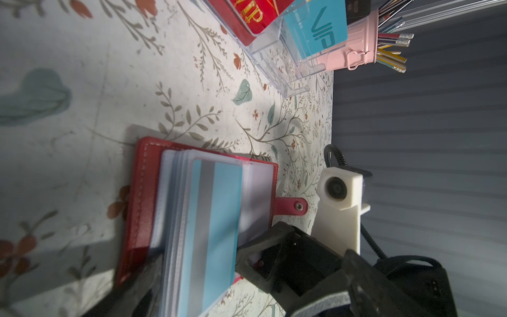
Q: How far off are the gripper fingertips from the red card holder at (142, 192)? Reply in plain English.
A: Something like 6.5 centimetres.
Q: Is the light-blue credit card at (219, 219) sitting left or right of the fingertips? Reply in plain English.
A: Should be left.
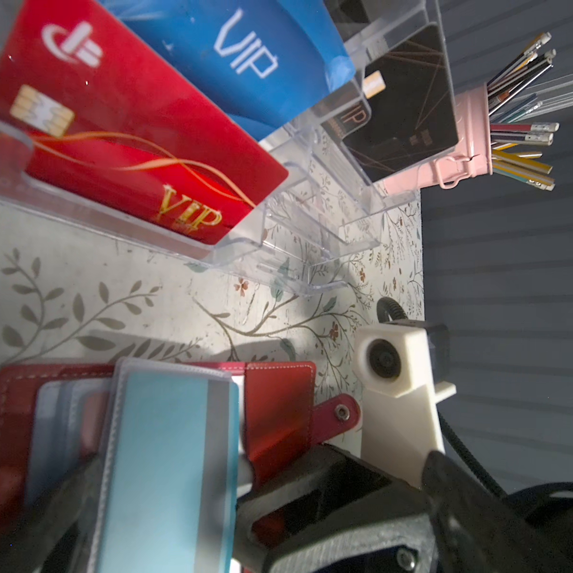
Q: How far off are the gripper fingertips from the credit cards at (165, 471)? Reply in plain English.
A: Something like 3.5 centimetres.
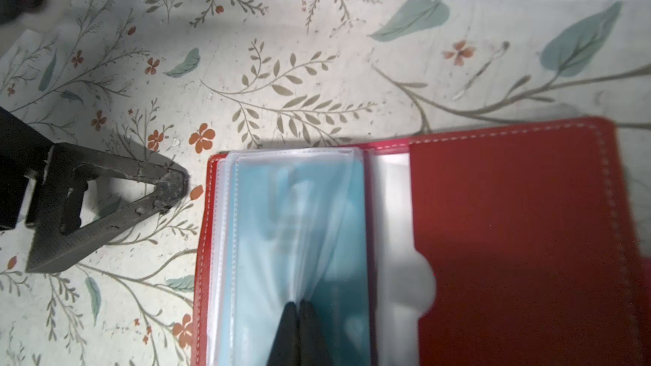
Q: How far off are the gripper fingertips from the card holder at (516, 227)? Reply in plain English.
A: Something like 8.3 centimetres.
